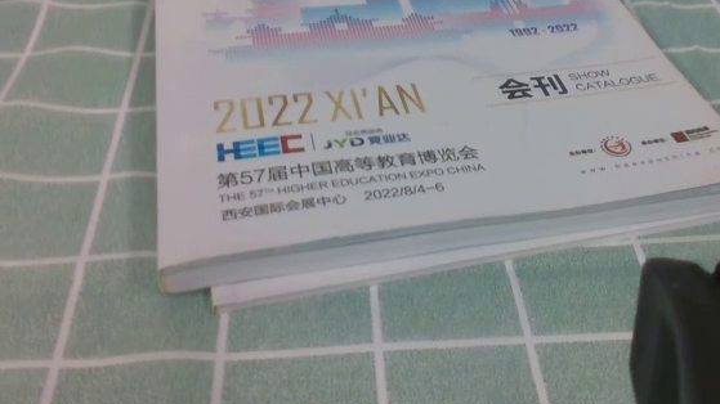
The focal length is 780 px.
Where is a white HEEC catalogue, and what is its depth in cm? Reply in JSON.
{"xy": [424, 63], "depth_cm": 33.6}
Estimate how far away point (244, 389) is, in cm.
23.7
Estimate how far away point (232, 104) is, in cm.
31.0
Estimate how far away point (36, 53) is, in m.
0.357
